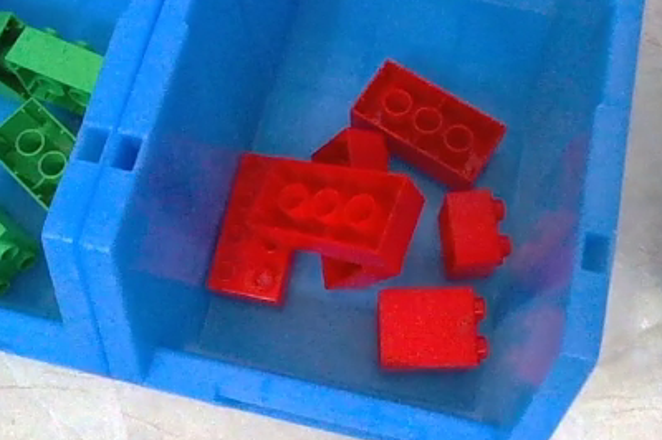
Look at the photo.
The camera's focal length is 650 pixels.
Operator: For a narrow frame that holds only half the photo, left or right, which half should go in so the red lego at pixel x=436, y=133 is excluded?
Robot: left
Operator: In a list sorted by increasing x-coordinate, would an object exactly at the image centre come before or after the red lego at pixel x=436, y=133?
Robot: before
